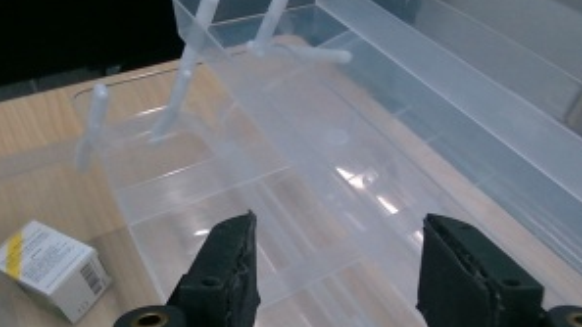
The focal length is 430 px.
width of the small carton: 45 millimeters
depth reading for the small carton: 295 millimeters
the small carton longest visible dimension: 77 millimeters
